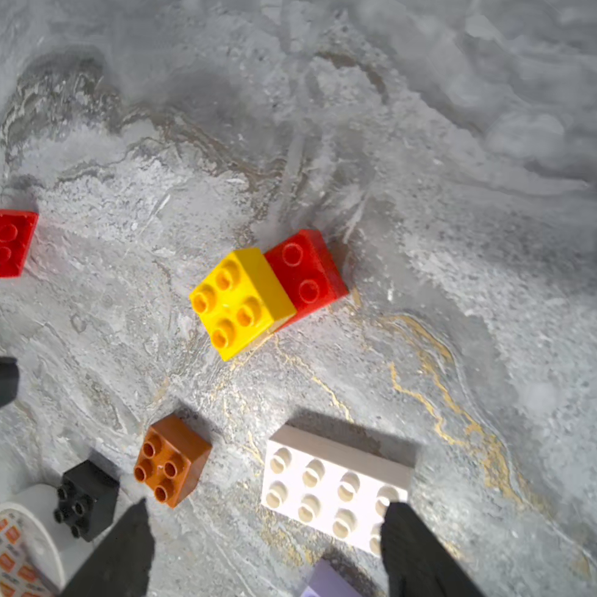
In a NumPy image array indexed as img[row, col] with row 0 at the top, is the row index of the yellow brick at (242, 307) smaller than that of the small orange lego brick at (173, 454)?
Yes
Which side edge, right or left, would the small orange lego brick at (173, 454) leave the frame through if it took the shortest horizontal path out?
Left
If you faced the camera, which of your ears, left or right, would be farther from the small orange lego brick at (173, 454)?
Left
